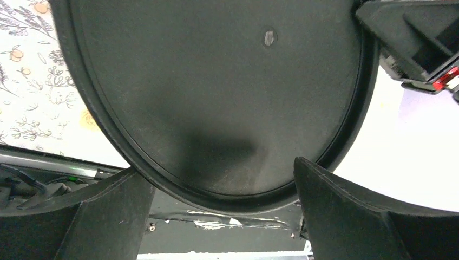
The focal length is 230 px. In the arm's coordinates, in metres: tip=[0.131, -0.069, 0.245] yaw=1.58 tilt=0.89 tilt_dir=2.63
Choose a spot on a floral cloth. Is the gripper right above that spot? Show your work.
Floral cloth: at (48, 124)
Where the gripper would land: (225, 160)
Error right in the picture ≈ -0.119 m
Error up in the picture ≈ 0.008 m
Picture right, in the arm's axes = (cos(yaw), sin(yaw)) = (cos(1.58), sin(1.58)) = (-0.009, 1.000)
Picture up, in the arm's axes = (-sin(yaw), cos(yaw)) = (-1.000, -0.009)
Move = error right × picture right + error up × picture up = -0.119 × (-0.009, 1.000) + 0.008 × (-1.000, -0.009) = (-0.007, -0.119) m
Target = tip + move = (0.131, -0.069) + (-0.007, -0.119) = (0.124, -0.188) m
Distance to move = √((-0.007)² + (-0.119)²) = 0.119 m
Lined up (within 0.02 m)? 0.119 ≥ 0.02, so no
